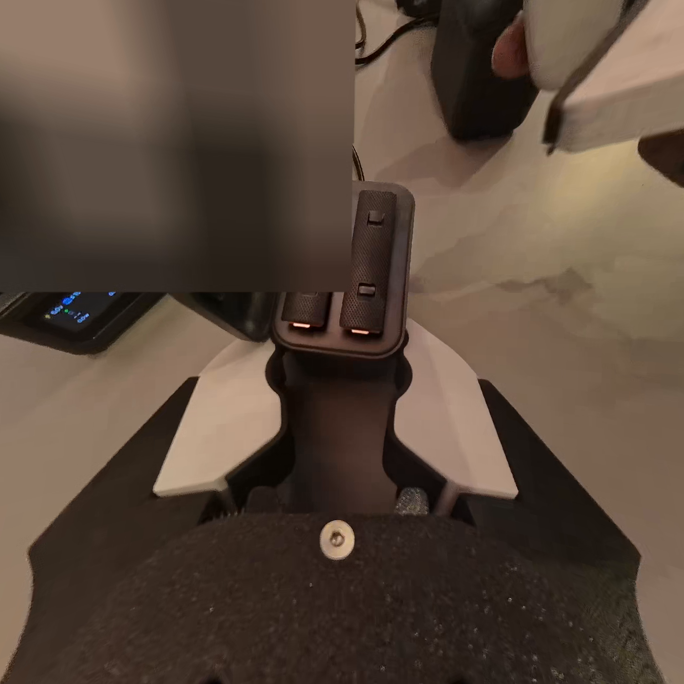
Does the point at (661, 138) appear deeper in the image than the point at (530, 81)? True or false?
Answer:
False.
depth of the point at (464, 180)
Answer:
178 mm.
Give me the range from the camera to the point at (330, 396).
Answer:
143 mm.
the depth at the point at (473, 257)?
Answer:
162 mm.
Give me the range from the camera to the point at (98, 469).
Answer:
137 mm.
